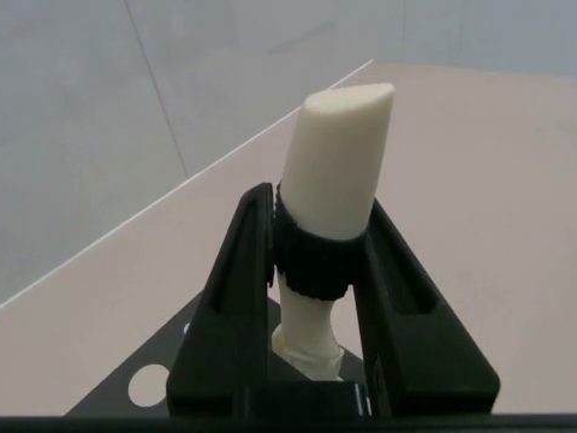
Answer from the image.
Estimate how far pixel [125, 322] lies from the white utensil located at [337, 156] in the physical scene. [cm] No need to be exact. Write numbers in words. Forty-three centimetres.
I'm wondering how far pixel [72, 117] is from pixel [150, 110]. [cm] No need to be exact. Write numbers in words. Eleven centimetres.
Estimate how far pixel [442, 203] lies from pixel [501, 148] in the physical scene. [cm] No need to be exact. Write numbers in words. Eighteen centimetres.
I'd like the distance from the camera to pixel [106, 348]. [cm] No need to be exact. Write numbers in words. Forty-two centimetres.
Measure the straight-line distance from pixel [106, 348] to pixel [287, 21]. [cm] No need to be exact. Write numbers in words. Sixty-one centimetres.
How far is the white utensil located at [337, 156] from me, looking through this camera (cm)? No need to be exact. Write numbers in words. Nine centimetres.
